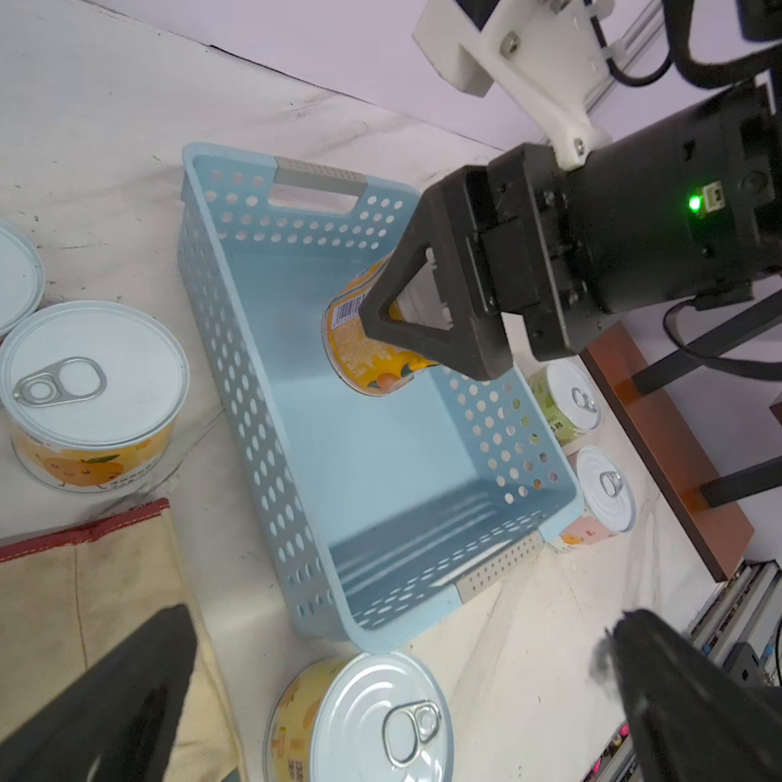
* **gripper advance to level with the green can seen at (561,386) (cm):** 31.9
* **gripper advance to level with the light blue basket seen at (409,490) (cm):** 21.1
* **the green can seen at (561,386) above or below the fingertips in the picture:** above
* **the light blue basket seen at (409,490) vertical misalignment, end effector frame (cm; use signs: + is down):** 13.7
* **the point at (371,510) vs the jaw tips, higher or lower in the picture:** higher
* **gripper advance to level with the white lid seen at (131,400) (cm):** 12.4
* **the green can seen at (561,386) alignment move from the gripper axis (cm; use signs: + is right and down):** 14.7, 10.6
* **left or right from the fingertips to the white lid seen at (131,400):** left
